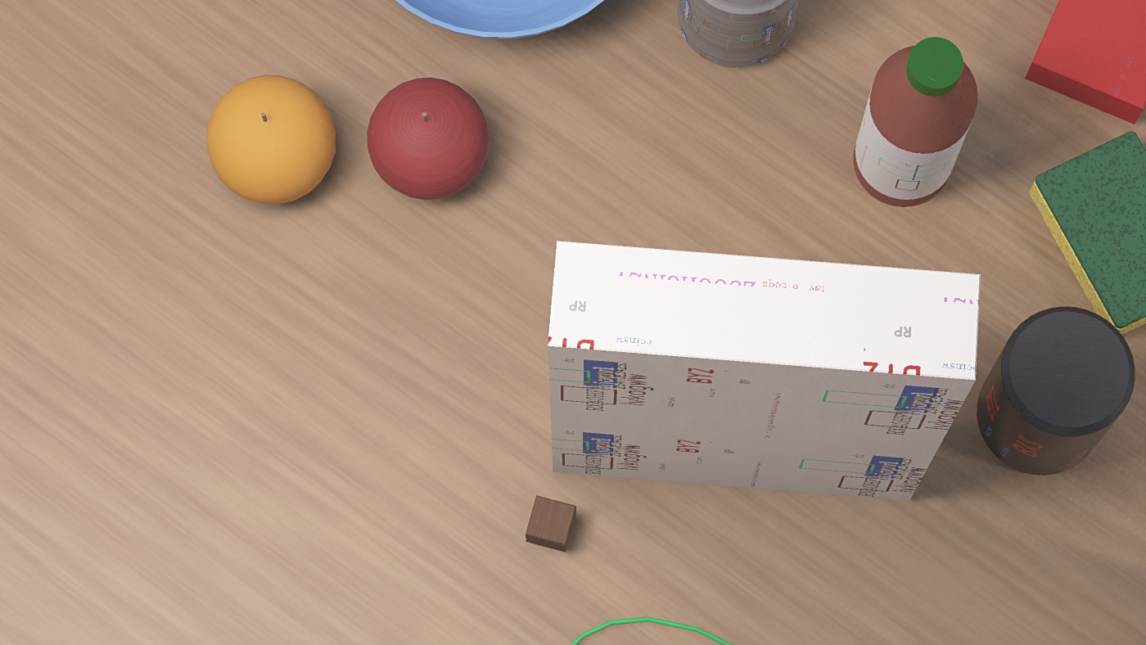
Distance of point (x=947, y=196) from camera < 8 feet? Answer in JSON.
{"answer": true}
What is the depth value of the box at (x=755, y=368), in feet? Answer in JSON.
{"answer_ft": 4.7}
Compute the norm of the vector from the bottle at (x=915, y=123) to the can at (x=1055, y=390). Give it in feet. Answer in JSON.
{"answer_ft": 0.5}
camera to point (x=783, y=441) distance pls
Give it in feet. Answer in JSON.
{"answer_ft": 5.1}
What's the z-distance of the block at (x=551, y=523) from the camera, in feet? Answer in JSON.
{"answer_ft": 5.4}
What's the range from the camera to the bottle at (x=915, y=123), in feet? Answer in JSON.
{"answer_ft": 5.3}
What's the camera's distance to the can at (x=1055, y=390), in feet? Answer in JSON.
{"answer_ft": 5.2}
